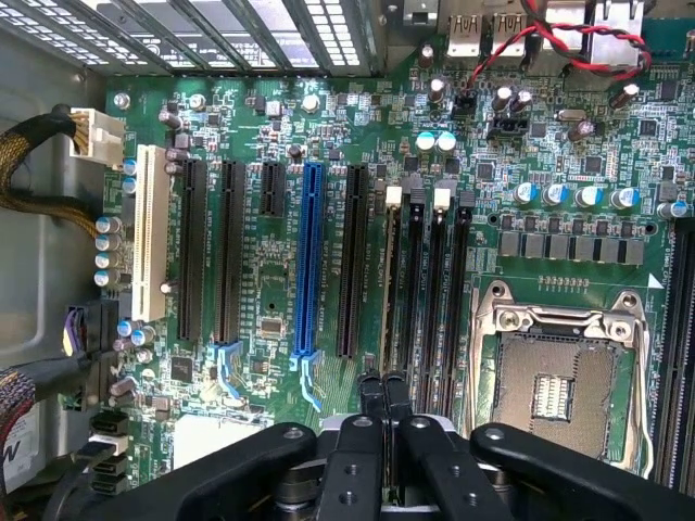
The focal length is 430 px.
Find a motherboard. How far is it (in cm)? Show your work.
Pixel: (315, 232)
Endpoints: (100, 267), (670, 254)
Size in the image = √((670 − 100)² + (267 − 254)²) = 570 px
Real size ≈ 27.1 cm
Depth = focal length × real size ÷ size in the image = 430 × 27.1 ÷ 570 = 20.4 cm
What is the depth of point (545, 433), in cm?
19.5
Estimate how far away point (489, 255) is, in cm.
19.7
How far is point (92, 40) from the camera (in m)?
0.182
